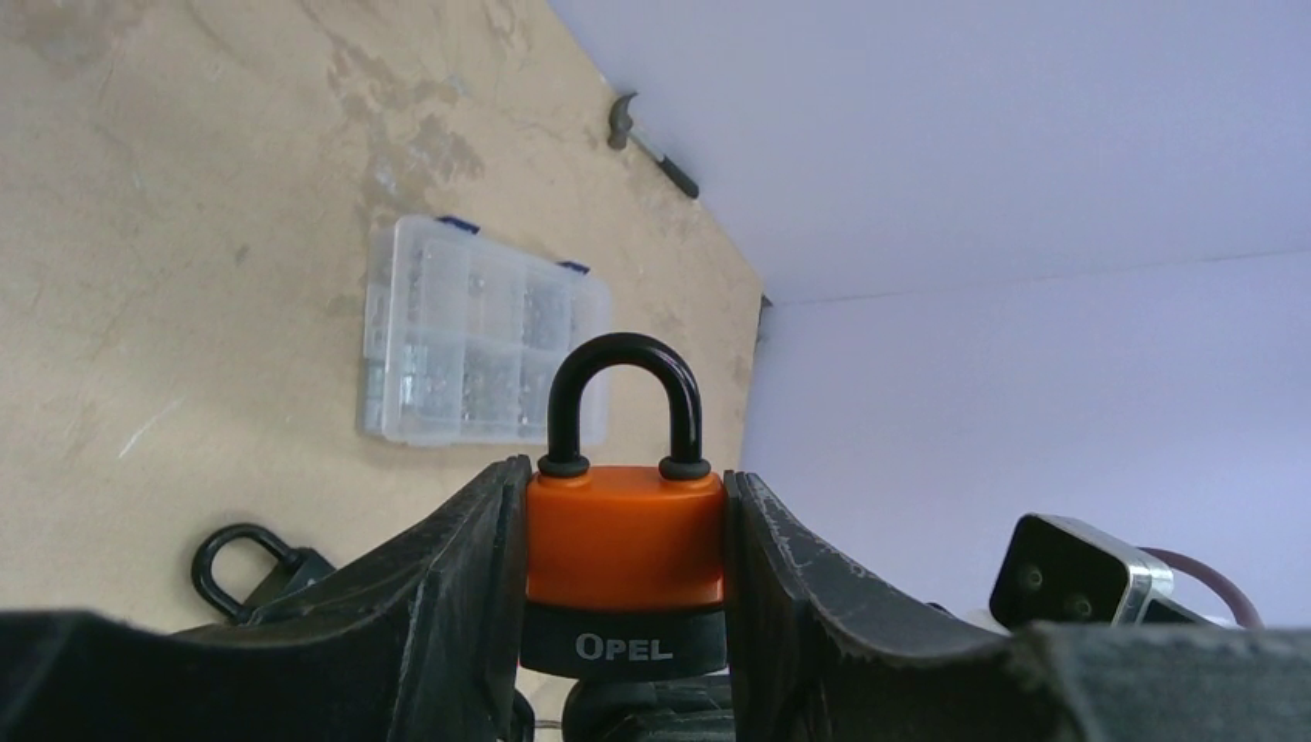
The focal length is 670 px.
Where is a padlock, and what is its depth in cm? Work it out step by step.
Position in the image: (625, 521)
Edge pixels: (623, 334), (623, 679)
Size in pixels = 679 − 334 = 345 px
True size ≈ 7.2 cm
Distance from the camera = focal length × true size / size in pixels = 670 × 7.2 / 345 = 14.0 cm
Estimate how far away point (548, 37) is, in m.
0.56
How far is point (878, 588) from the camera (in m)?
0.08
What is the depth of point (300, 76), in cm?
37.7
